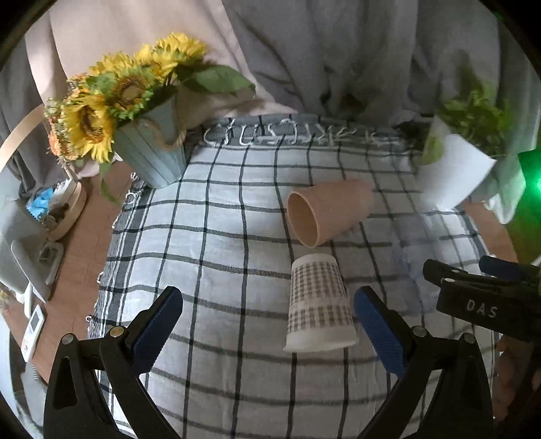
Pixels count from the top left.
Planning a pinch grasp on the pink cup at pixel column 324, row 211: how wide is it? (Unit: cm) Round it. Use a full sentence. The estimated width of the pink cup at pixel column 324, row 211 is 7 cm.
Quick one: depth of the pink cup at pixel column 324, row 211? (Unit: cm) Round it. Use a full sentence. Measured from the camera, the pink cup at pixel column 324, row 211 is 23 cm away.
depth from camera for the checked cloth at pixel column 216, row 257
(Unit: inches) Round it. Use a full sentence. The range from the camera to the checked cloth at pixel column 216, row 257 is 11 in.
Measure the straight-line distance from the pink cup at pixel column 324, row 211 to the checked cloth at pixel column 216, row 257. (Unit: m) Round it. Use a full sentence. Measured point to point, the pink cup at pixel column 324, row 211 and the checked cloth at pixel column 216, row 257 are 0.15 m apart.
